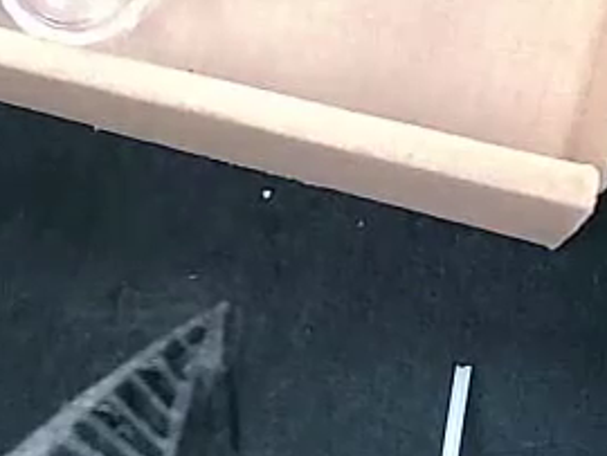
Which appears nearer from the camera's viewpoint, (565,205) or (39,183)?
(565,205)

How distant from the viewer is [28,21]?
22.4cm

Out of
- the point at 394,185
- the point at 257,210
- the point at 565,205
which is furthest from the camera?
the point at 257,210

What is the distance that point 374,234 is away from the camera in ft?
0.684

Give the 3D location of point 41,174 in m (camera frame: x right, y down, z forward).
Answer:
(-0.056, -0.012, 0.223)

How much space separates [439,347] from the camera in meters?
0.203

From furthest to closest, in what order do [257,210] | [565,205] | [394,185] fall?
1. [257,210]
2. [394,185]
3. [565,205]

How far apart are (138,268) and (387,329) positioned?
5.4 cm

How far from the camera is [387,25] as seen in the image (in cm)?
21.3

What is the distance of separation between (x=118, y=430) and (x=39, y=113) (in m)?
0.132

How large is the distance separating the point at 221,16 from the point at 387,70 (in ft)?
0.127

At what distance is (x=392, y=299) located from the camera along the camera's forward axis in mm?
206

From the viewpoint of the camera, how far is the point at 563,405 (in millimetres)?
197

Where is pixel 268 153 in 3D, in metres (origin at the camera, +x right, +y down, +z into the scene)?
(-0.006, -0.014, 0.189)

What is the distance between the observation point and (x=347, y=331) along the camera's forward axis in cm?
20.7

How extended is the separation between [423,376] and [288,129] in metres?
0.065

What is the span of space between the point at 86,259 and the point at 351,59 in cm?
7.0

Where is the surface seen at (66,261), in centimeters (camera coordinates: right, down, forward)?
(-5.0, 0.7, 21.9)

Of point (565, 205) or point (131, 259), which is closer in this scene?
point (565, 205)

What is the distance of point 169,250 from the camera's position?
8.49 inches

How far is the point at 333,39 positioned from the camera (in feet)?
0.705

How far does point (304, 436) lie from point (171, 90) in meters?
0.078
